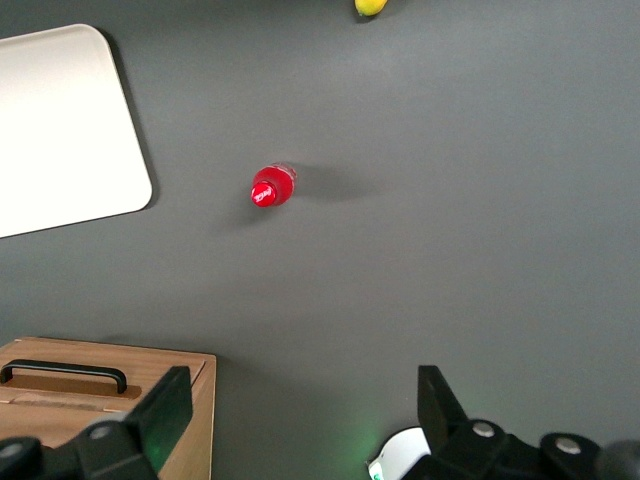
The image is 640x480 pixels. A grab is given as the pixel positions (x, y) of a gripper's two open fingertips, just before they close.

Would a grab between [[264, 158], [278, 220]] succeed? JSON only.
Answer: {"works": true}

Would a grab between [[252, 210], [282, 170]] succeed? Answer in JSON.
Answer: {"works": true}

